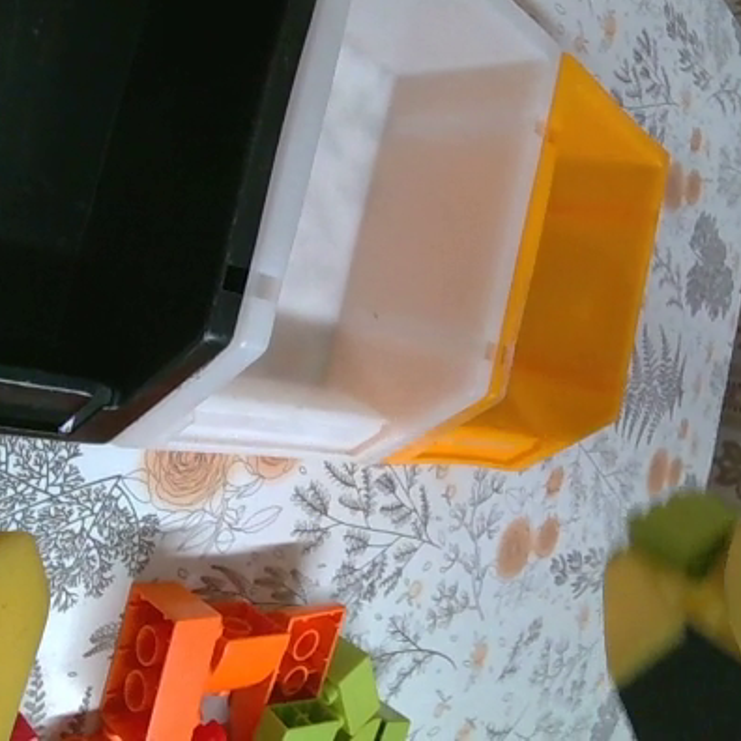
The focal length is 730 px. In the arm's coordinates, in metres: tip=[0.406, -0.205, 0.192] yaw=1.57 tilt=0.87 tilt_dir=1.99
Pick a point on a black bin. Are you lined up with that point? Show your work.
Black bin: at (34, 47)
Where the gripper would land, going straight down: (1, 390)
Offset right in the picture ≈ 0.031 m
Offset up in the picture ≈ 0.092 m
Picture right, in the arm's axes = (cos(yaw), sin(yaw)) = (cos(1.57), sin(1.57)) = (0.001, 1.000)
Picture up, in the arm's axes = (-sin(yaw), cos(yaw)) = (-1.000, 0.001)
Move = offset right × picture right + offset up × picture up = 0.031 × (0.001, 1.000) + 0.092 × (-1.000, 0.001) = (-0.092, 0.031) m
New position = tip + move = (0.406, -0.205) + (-0.092, 0.031) = (0.314, -0.174) m
Length of the move = √((-0.092)² + 0.031²) = 0.097 m
Lined up (within 0.02 m)? 0.097 ≥ 0.02, so no
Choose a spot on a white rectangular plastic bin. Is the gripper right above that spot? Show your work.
White rectangular plastic bin: at (412, 133)
Where the gripper would land, going straight down: (1, 390)
Offset right in the picture ≈ 0.188 m
Offset up in the picture ≈ 0.073 m
Picture right, in the arm's axes = (cos(yaw), sin(yaw)) = (cos(1.57), sin(1.57)) = (0.001, 1.000)
Picture up, in the arm's axes = (-sin(yaw), cos(yaw)) = (-1.000, 0.001)
Move = offset right × picture right + offset up × picture up = 0.188 × (0.001, 1.000) + 0.073 × (-1.000, 0.001) = (-0.073, 0.188) m
New position = tip + move = (0.406, -0.205) + (-0.073, 0.188) = (0.333, -0.017) m
Length of the move = √((-0.073)² + 0.188²) = 0.202 m
Lined up (within 0.02 m)? 0.202 ≥ 0.02, so no
